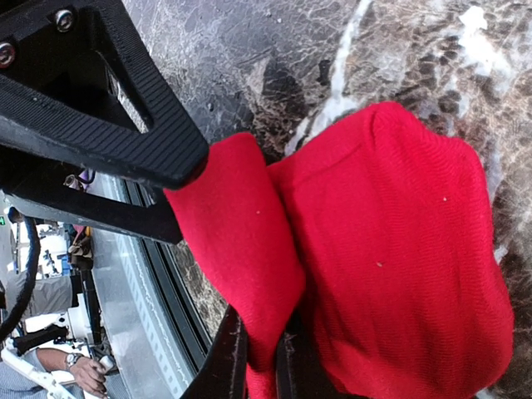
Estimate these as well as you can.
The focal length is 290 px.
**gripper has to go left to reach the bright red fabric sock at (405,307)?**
no

